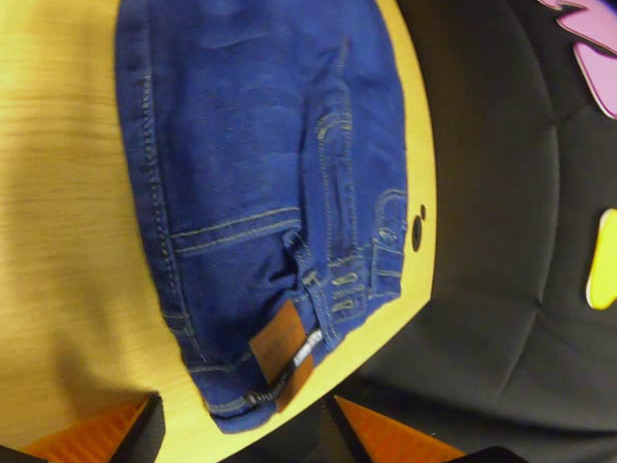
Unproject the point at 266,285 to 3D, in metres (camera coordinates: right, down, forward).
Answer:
(-0.021, 0.031, 0.159)

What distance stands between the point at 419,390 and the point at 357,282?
585mm

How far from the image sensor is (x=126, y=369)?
0.110 m

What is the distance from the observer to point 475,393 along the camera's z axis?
53.3 centimetres

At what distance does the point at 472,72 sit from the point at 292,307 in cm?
56.8

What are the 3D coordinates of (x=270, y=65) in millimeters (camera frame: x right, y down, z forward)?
(-16, -105, 156)

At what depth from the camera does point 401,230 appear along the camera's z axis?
1.180 ft

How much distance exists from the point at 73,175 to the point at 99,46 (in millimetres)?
66

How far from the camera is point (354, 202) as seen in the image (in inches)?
9.70

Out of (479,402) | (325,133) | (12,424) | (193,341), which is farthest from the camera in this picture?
(479,402)

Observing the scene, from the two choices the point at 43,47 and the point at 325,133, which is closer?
the point at 43,47

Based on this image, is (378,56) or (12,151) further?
(378,56)

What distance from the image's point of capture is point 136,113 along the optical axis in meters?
0.106

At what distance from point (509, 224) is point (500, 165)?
11.1 centimetres

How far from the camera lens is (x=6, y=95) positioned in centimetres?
6.4

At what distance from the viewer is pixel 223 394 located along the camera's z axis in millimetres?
144

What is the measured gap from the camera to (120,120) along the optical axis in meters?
0.105
